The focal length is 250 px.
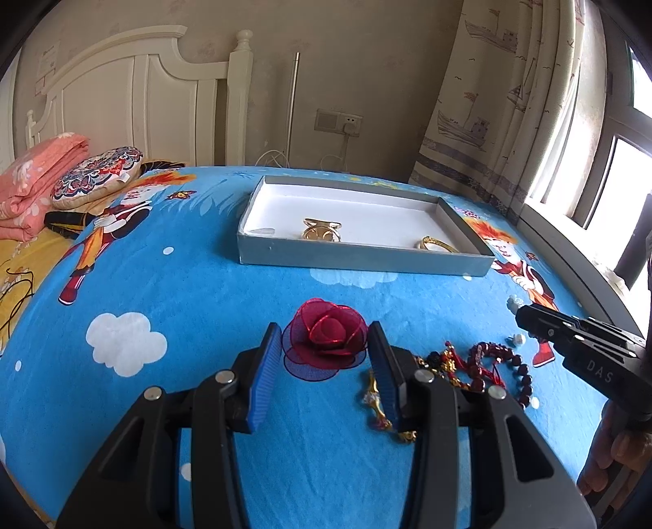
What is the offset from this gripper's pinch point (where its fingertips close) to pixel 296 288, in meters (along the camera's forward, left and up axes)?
(0.091, 0.026, 0.017)

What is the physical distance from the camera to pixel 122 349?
0.459 feet

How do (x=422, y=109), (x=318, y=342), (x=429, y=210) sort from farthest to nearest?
(x=422, y=109) > (x=429, y=210) > (x=318, y=342)

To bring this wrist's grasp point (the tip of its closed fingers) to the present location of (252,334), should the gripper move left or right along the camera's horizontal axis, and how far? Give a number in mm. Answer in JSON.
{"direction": "left", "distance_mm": 54}

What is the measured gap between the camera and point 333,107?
81.2 centimetres

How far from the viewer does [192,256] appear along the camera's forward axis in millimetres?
234

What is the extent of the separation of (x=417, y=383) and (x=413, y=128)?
3.457ft

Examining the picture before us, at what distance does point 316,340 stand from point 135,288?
0.193 meters

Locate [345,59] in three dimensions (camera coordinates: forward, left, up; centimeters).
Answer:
(68.8, -7.4, 77.1)

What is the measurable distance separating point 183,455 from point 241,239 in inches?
7.06

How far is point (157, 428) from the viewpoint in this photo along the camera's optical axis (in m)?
0.046

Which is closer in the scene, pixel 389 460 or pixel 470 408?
pixel 470 408

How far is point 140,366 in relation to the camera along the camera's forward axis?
0.135 m

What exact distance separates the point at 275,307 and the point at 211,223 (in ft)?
0.515

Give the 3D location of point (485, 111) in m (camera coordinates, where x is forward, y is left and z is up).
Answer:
(0.523, -0.474, 0.465)

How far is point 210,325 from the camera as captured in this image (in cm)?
17.7

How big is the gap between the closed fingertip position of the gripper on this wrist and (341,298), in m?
0.090

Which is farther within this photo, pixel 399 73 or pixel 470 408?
pixel 399 73

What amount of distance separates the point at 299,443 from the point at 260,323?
9.6cm

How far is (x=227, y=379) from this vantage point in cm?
7.0

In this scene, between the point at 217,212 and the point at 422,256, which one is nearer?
the point at 422,256

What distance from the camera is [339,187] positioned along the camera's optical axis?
14.44 inches

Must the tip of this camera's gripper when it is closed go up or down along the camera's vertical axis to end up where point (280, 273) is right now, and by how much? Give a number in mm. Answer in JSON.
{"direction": "up", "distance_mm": 30}

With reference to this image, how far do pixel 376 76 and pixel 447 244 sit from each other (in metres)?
0.803

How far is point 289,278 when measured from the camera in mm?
231

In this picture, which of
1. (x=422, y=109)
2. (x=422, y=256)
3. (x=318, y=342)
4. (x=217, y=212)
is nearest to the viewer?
(x=318, y=342)

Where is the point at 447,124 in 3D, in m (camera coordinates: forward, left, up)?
(0.603, -0.368, 0.434)
